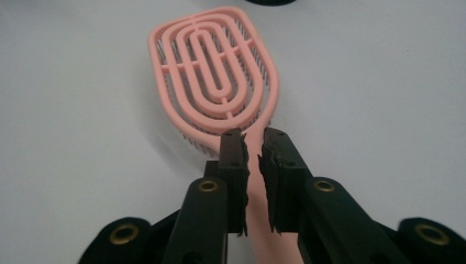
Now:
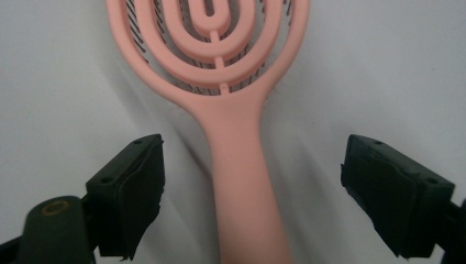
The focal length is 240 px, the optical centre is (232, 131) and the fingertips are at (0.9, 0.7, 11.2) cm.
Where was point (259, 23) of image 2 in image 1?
[250, 92]
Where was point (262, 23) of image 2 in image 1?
[251, 92]
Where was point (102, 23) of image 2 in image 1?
[144, 106]
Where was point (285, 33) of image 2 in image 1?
[267, 95]
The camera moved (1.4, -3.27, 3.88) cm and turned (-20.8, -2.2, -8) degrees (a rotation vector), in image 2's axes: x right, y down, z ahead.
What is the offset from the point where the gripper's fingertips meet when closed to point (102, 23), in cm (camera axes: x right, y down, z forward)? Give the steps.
Match in image 1: (144, 106)
Lens distortion: small
Corrected for the turn = (144, 106) rotated by (20.8, 2.2, 8) degrees = (156, -2)
Disparity in x = 156 − 102 = 54 px
Pixels from centre = 156 − 232 = -76 px
Depth = (focal length × move right − pixels from centre × move ahead) / disparity = (240 × 1.4 − (-76) × 3.88) / 54 = (336 − (-294.88)) / 54 = 630.88 / 54 = 11.7 cm
Right of the camera = (x − centre x) × depth / focal length = (102 − 232) × 11.7 / 240 = -6.3 cm
Down from the camera = (y − centre y) × depth / focal length = (23 − 131) × 11.7 / 240 = -5.3 cm
Offset = (right, down, depth) − fingertips = (-6.3, -5.3, 11.7) − (0.9, 0.7, 11.2) = (-7.2, -6.0, 0.5) cm
Would the fingertips close on that exact spot? no
